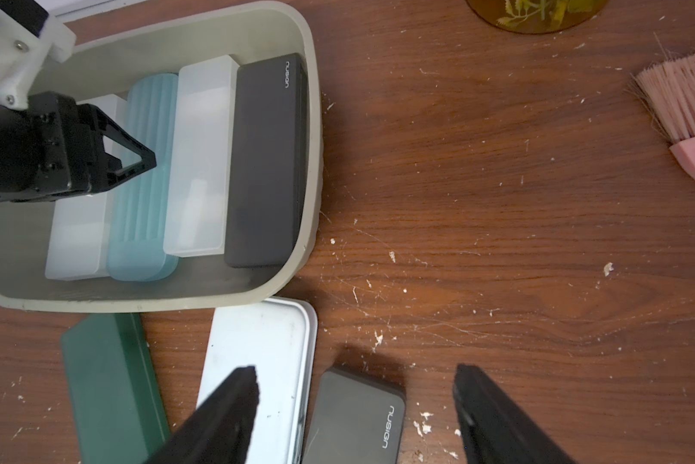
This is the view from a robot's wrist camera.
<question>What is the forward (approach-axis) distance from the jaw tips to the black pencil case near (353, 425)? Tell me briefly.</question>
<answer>Roughly 6.8 cm.</answer>
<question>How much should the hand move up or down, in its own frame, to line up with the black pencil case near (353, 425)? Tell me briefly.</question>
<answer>You need 13.9 cm down.</answer>
